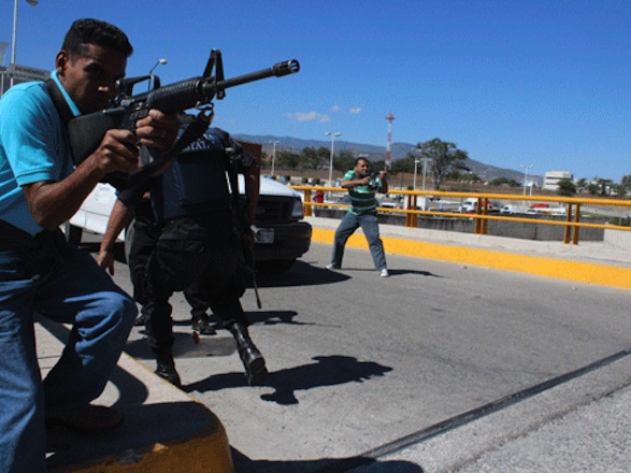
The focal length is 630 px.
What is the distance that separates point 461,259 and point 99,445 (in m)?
9.26

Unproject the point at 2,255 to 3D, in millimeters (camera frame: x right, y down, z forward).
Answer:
(-999, 60, 2041)

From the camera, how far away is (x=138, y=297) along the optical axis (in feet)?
14.7

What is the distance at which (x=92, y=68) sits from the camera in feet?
7.10

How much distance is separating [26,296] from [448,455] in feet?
6.80

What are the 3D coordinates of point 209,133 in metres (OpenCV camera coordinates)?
(-0.68, -0.66, 4.07)

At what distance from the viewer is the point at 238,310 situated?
3981 mm

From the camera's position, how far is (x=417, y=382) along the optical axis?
13.8 ft

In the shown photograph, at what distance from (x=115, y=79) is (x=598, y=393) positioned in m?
3.51

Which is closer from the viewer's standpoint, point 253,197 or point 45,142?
point 45,142

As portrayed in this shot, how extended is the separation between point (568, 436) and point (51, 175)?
9.44ft

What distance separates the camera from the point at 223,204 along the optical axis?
12.7ft

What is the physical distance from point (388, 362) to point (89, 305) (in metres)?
2.85

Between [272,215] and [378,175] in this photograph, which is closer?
[272,215]

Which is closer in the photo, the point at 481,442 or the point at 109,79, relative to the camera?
the point at 109,79

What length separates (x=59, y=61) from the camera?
86.5 inches

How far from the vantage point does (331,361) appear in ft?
15.2

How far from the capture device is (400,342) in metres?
5.28

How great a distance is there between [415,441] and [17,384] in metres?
2.01

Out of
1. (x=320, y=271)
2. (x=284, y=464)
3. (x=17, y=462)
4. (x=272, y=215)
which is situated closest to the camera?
(x=17, y=462)

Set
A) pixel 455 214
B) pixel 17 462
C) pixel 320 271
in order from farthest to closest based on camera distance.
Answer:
pixel 455 214, pixel 320 271, pixel 17 462

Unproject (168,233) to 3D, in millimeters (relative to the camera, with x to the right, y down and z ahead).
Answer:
(-869, -16, 3743)

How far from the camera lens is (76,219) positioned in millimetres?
9092
